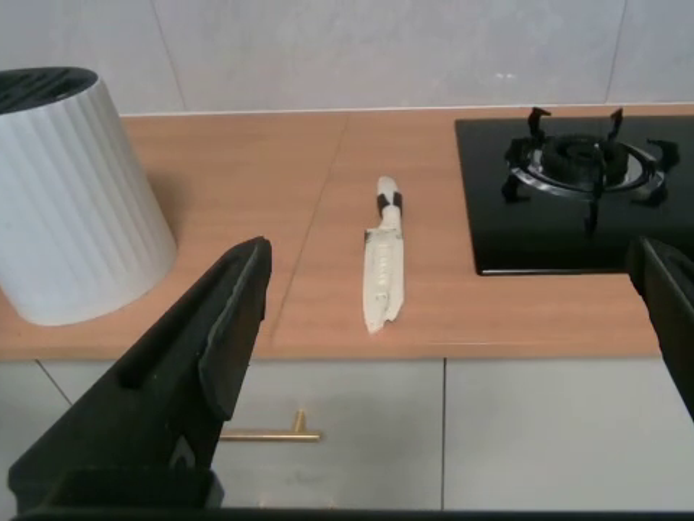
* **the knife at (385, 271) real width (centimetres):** 3.8
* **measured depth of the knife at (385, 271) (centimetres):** 46.3
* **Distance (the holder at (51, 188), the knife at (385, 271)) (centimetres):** 29.0
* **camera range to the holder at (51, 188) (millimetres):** 385
